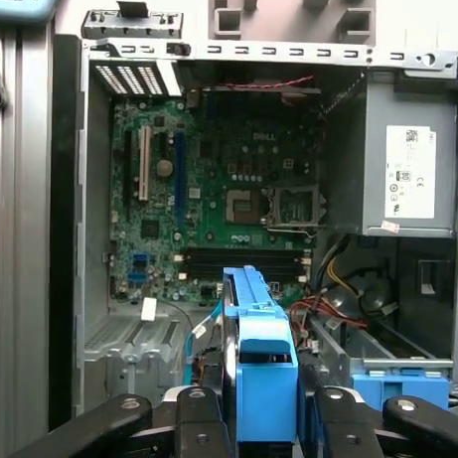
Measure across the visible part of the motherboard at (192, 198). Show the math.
Physical size ≈ 24.7 cm
Opposite edges: (111, 198), (322, 198)
Size in pixels = 322 − 111 = 211 px
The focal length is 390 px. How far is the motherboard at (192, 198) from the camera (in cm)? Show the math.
Distance = focal length × physical size ÷ size in pixels = 390 × 24.7 ÷ 211 = 45.7 cm
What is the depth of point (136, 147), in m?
0.467
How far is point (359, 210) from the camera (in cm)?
34.3
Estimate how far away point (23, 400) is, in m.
0.492
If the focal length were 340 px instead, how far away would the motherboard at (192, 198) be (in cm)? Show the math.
Distance = focal length × physical size ÷ size in pixels = 340 × 24.7 ÷ 211 = 39.8 cm
